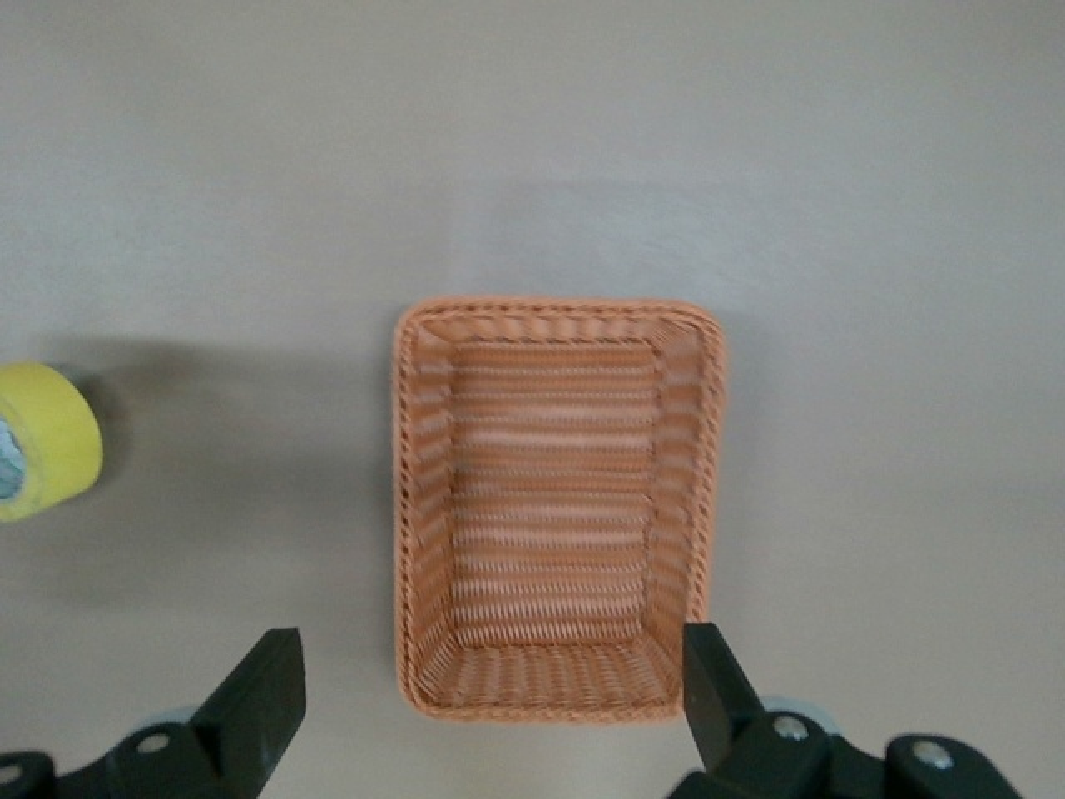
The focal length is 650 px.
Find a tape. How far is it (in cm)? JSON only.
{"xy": [50, 431], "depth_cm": 45.1}
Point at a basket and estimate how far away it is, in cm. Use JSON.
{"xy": [556, 420], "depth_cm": 53.9}
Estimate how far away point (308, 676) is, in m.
0.570
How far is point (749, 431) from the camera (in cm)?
54.2
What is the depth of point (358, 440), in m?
0.541
